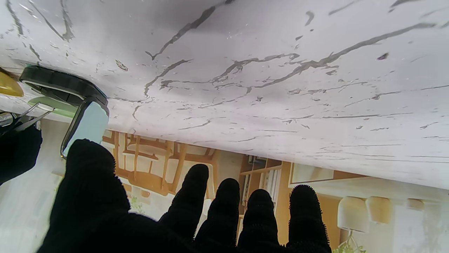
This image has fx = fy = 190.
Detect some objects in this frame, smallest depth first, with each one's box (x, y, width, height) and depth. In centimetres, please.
white pendant lamp: [366, 196, 27, 28]; 43.5 cm
white pendant lamp: [337, 196, 32, 37]; 45.0 cm
wooden bookshelf: [239, 155, 43, 63]; 53.1 cm
wooden chair: [169, 142, 52, 57]; 61.1 cm
green plant: [130, 196, 15, 18]; 68.1 cm
wooden chair: [116, 134, 57, 62]; 68.6 cm
wooden chair: [101, 131, 18, 37]; 72.9 cm

